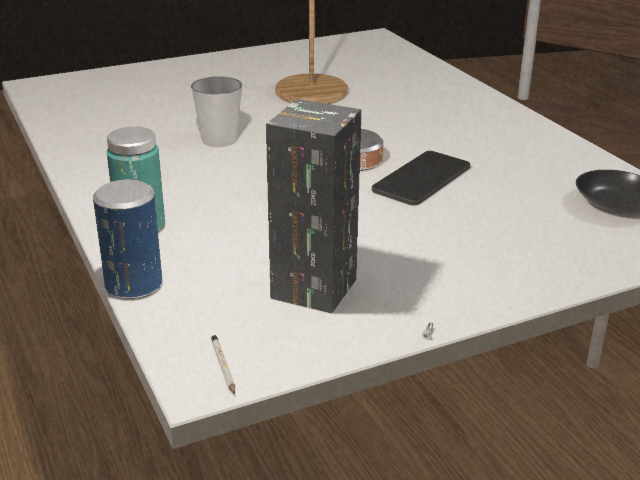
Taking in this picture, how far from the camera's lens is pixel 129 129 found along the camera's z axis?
43.68 inches

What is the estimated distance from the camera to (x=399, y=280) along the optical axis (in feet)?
3.45

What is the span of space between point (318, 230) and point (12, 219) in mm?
1980

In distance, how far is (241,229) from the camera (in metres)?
1.16

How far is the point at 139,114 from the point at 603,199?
2.467 ft

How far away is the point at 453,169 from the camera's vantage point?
1.29m

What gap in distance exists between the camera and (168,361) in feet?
3.01

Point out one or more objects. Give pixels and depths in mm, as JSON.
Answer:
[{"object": "can", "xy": [128, 238], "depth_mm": 971}, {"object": "pen", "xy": [223, 363], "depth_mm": 903}]

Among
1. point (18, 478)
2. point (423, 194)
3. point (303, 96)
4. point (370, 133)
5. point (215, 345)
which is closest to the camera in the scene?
point (215, 345)

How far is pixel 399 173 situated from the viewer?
1282 mm

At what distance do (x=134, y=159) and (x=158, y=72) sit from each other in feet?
2.07

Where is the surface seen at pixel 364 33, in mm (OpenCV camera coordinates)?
(93, -434, 1883)

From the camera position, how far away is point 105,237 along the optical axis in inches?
38.44

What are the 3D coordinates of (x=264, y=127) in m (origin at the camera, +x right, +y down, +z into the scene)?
(-0.089, -0.181, 1.445)

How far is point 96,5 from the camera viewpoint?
3.55 meters

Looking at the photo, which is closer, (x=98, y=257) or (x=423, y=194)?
(x=98, y=257)

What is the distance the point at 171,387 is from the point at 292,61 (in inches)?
38.58

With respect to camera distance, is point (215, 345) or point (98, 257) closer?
point (215, 345)
